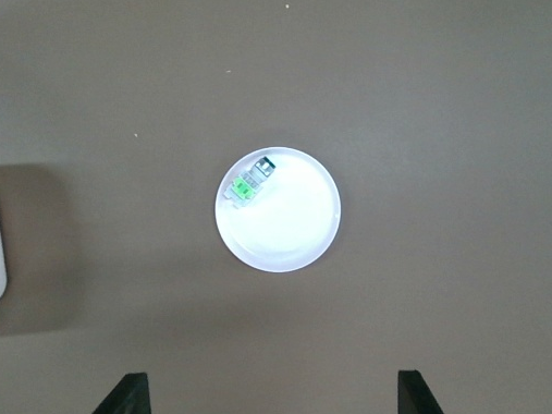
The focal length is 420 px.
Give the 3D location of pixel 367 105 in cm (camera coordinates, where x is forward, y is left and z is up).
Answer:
(62.9, -13.7, 15.2)

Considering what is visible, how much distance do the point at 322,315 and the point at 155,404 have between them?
29.9 cm

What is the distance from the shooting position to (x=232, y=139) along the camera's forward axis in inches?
25.22

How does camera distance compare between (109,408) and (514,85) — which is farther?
(514,85)

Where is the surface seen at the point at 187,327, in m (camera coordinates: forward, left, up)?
(0.651, 0.136, -0.186)

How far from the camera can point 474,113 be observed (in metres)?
0.622

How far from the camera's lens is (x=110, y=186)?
0.651 meters

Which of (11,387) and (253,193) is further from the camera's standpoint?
(11,387)

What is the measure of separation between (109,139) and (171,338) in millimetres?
315

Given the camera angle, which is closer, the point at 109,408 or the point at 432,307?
the point at 109,408

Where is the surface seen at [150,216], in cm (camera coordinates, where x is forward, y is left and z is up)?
(65.0, 18.8, -1.5)

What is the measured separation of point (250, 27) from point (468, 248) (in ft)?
1.532

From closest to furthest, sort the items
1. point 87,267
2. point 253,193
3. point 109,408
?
point 109,408 → point 253,193 → point 87,267

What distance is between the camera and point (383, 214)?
2.074 ft

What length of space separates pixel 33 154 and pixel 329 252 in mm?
469

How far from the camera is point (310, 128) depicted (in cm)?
63.4

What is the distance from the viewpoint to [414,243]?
63.1 cm

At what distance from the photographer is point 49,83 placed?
0.651 metres

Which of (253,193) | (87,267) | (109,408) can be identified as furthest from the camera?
(87,267)

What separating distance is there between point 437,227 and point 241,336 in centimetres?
34.5

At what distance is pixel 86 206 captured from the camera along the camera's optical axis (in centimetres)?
65.4

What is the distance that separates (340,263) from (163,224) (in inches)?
10.79

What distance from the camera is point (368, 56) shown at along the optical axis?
2.059ft
